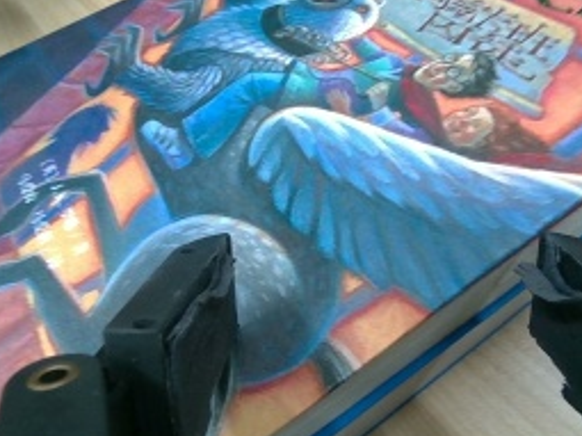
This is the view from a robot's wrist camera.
estimated 3D distance, the point at (74, 147) to the point at (336, 78) = 79mm
camera-nearest of the cover at (318, 172) and the point at (284, 391) = The point at (284, 391)
the point at (46, 1) depth from viewpoint = 294mm
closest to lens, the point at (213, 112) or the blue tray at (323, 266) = Not in the image
